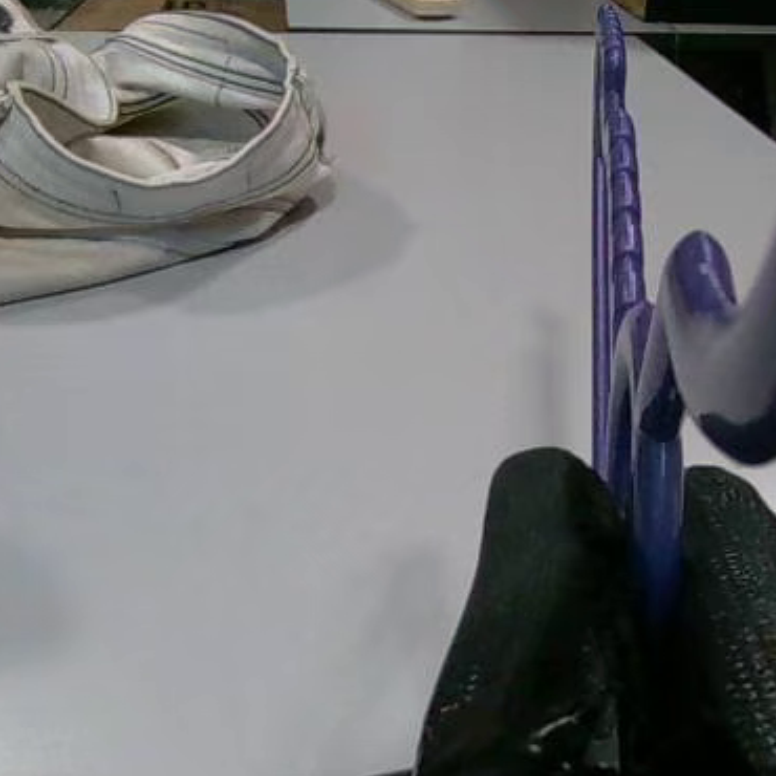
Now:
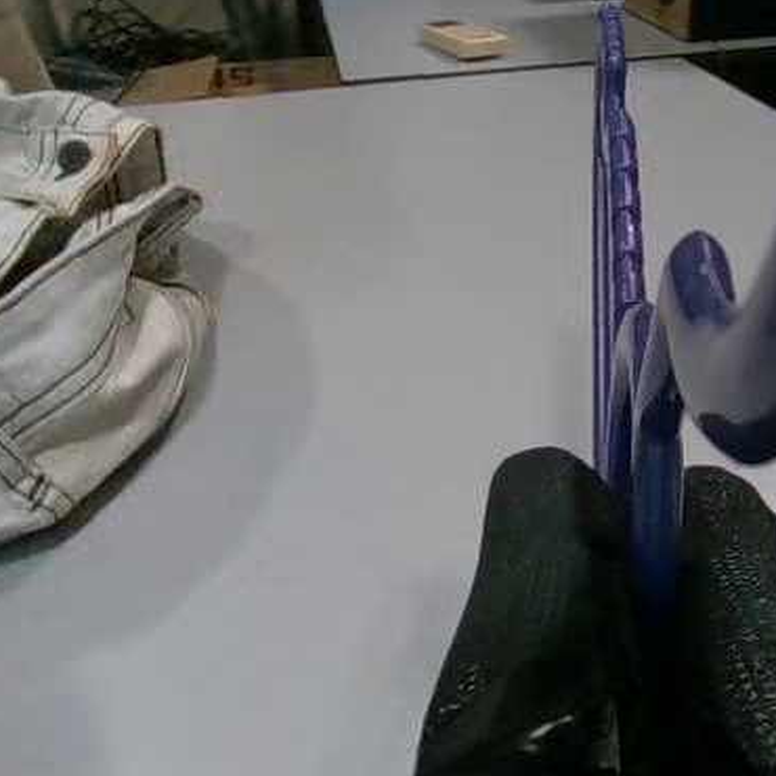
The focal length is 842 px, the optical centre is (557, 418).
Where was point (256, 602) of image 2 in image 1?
[125, 548]
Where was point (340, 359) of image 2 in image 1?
[246, 311]
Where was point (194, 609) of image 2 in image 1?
[59, 551]
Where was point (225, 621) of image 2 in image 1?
[90, 565]
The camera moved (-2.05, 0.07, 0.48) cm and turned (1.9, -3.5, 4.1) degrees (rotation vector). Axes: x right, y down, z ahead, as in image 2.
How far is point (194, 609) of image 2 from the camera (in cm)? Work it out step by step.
In image 1: (59, 551)
Lens distortion: small
With the camera's turn undone = (59, 551) rotated by (-1.9, 3.5, -4.1) degrees = (134, 608)
Disparity in x = 134 - 194 = -60 px
Pixels from centre = 134 - 557 = -423 px
Depth = (focal length * move right - pixels from centre * move ahead) / disparity = (842 * (-2.05) - (-423) * 0.48) / (-60) = (-1726.1 - (-203.04)) / (-60) = -1523.06 / (-60) = 25.4 cm
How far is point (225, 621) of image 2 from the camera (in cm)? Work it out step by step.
In image 1: (90, 565)
Lens distortion: small
With the camera's turn undone = (90, 565) rotated by (-1.9, 3.5, -4.1) degrees = (164, 619)
Disparity in x = 164 - 225 = -61 px
Pixels from centre = 164 - 557 = -393 px
Depth = (focal length * move right - pixels from centre * move ahead) / disparity = (842 * (-2.05) - (-393) * 0.48) / (-61) = (-1726.1 - (-188.64)) / (-61) = -1537.46 / (-61) = 25.2 cm
